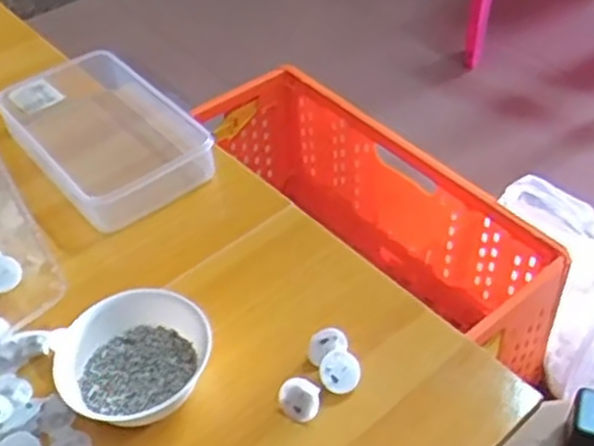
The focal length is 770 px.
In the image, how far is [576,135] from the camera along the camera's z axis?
4.820 ft

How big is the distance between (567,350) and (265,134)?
58.7 cm

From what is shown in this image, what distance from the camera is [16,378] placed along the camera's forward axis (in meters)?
0.620

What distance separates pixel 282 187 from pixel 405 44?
0.788m

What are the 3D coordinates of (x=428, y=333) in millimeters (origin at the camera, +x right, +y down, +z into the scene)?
(110, 92, 640)

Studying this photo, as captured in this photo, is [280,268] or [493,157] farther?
[493,157]

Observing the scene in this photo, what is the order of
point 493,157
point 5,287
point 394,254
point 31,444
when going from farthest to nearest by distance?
point 493,157, point 394,254, point 5,287, point 31,444

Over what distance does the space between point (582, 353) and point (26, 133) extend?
2.287ft

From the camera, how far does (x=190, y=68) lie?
1.736m

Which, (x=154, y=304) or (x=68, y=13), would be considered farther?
(x=68, y=13)

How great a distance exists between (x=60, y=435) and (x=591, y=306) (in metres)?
0.697

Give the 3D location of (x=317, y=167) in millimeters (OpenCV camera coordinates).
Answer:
(35, -95, 1298)

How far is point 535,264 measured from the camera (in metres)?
0.964

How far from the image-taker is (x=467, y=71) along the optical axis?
5.103 ft

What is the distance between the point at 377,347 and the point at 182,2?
56.14 inches

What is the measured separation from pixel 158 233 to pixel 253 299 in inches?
5.49

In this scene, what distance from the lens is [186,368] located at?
0.607 m

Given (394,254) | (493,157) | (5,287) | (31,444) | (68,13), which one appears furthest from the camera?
(68,13)

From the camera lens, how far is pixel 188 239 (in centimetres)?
76.4

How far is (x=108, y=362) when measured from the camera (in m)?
0.616

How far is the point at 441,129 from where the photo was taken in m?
1.612

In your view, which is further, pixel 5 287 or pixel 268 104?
pixel 268 104

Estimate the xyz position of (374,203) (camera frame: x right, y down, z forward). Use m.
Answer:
(0.123, -0.030, 1.208)
